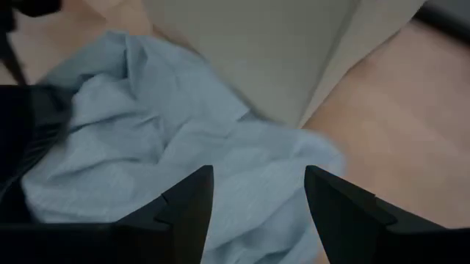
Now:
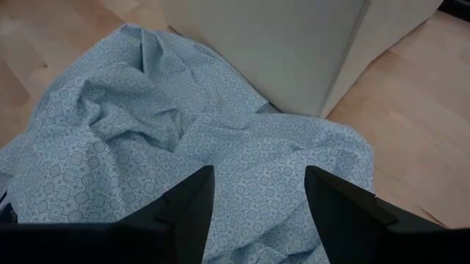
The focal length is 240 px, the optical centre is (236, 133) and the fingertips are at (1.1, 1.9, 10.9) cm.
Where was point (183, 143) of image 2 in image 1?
[168, 151]
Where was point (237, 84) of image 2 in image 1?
[221, 92]
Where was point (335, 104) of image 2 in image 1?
[313, 112]
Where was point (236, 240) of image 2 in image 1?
[216, 241]
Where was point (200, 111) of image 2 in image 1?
[184, 118]
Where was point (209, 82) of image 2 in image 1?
[193, 90]
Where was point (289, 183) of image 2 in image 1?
[268, 190]
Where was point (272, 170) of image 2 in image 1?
[252, 178]
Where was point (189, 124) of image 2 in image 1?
[173, 131]
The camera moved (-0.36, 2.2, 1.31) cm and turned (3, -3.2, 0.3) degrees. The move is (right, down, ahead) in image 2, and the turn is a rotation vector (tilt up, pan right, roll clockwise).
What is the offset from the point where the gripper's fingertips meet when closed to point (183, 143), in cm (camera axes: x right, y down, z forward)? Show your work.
Match in image 1: (168, 151)
Lens distortion: small
Without the rotation = (168, 151) rotated by (-3, 3.2, -0.3) degrees = (182, 164)
Disparity in y = 164 − 143 = 21 px
Pixels from centre = 164 − 133 = 31 px
Depth = (focal length × move down − pixels from centre × move ahead) / disparity = (240 × 2.2 − 31 × 1.31) / 21 = (528 − 40.61) / 21 = 487.39 / 21 = 23.2 cm
Right of the camera = (x − centre x) × depth / focal length = (183 − 236) × 23.2 / 240 = -5.1 cm
Down from the camera = (y − centre y) × depth / focal length = (143 − 133) × 23.2 / 240 = 1.0 cm
From the fingertips = (right, down, depth) − fingertips = (-5.1, 1.0, 23.2) − (1.1, 1.9, 10.9) = (-6.2, -0.9, 12.3) cm
Between the fingers? no
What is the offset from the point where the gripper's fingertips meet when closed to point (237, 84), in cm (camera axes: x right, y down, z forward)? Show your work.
Match in image 1: (221, 92)
Lens distortion: small
Without the rotation = (221, 92) rotated by (-3, 3.2, -0.3) degrees = (234, 105)
Disparity in y = 105 − 84 = 21 px
Pixels from centre = 105 − 133 = -28 px
Depth = (focal length × move down − pixels from centre × move ahead) / disparity = (240 × 2.2 − (-28) × 1.31) / 21 = (528 − (-36.68)) / 21 = 564.68 / 21 = 26.9 cm
Right of the camera = (x − centre x) × depth / focal length = (237 − 236) × 26.9 / 240 = 0.1 cm
Down from the camera = (y − centre y) × depth / focal length = (84 − 133) × 26.9 / 240 = -5.5 cm
From the fingertips = (right, down, depth) − fingertips = (0.1, -5.5, 26.9) − (1.1, 1.9, 10.9) = (-1.0, -7.4, 16.0) cm
Between the fingers? no
